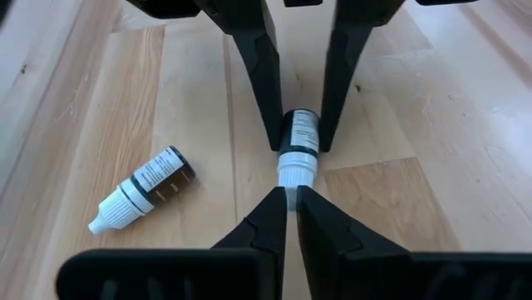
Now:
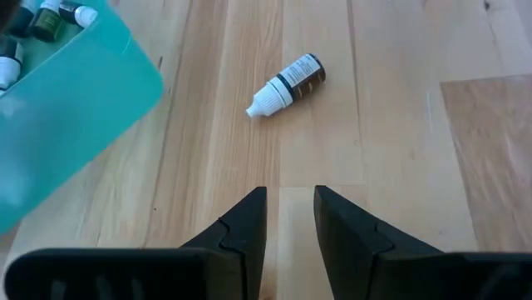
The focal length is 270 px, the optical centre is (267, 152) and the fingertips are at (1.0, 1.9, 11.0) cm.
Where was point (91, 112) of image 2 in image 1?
out of view
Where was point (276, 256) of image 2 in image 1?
out of view
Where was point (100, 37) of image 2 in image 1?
out of view
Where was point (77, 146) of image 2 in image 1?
out of view
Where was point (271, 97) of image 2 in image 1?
[120, 206]
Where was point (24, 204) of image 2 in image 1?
out of view
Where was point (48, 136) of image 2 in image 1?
out of view
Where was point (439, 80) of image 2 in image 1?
[322, 168]
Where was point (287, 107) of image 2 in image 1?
[148, 214]
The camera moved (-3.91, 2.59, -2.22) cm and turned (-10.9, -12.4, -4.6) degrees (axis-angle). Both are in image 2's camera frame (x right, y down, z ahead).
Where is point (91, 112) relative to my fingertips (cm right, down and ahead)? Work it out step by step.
In image 1: out of view, so can't triangulate
Estimated depth ≈ 15.6 cm
Right of the camera ≈ -10.3 cm
Down from the camera ≈ -2.4 cm
From the fingertips = (right, down, depth) − fingertips = (-10.3, -2.4, 15.6) − (1.0, 1.9, 11.0) = (-11.3, -4.3, 4.6) cm
Between the fingers? no
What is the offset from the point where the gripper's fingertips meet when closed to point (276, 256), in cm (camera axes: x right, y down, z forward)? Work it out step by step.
In image 1: out of view, so can't triangulate
Estimated depth ≈ 13.2 cm
Right of the camera = (x − centre x) × depth ÷ focal length = (276 − 267) × 13.2 ÷ 270 = 0.4 cm
Down from the camera = (y − centre y) × depth ÷ focal length = (256 − 152) × 13.2 ÷ 270 = 5.1 cm
From the fingertips = (right, down, depth) − fingertips = (0.4, 5.1, 13.2) − (1.0, 1.9, 11.0) = (-0.6, 3.2, 2.2) cm
Between the fingers? no
